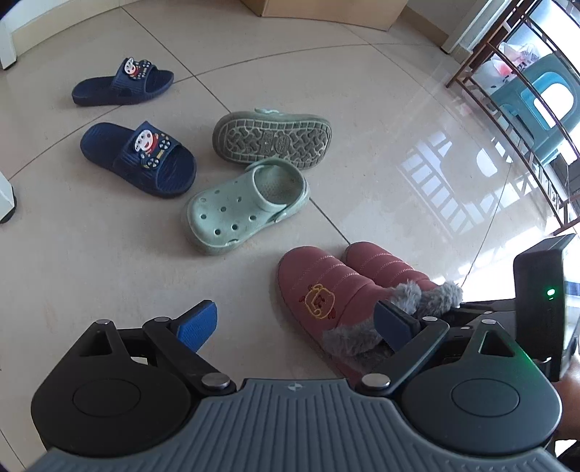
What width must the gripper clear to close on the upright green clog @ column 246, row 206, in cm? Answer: About 6.8 centimeters
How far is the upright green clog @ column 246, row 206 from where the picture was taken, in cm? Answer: About 28.5 centimeters
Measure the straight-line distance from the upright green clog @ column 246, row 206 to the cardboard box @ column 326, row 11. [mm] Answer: About 825 millimeters
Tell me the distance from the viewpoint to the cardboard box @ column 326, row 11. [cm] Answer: About 66.3 centimeters
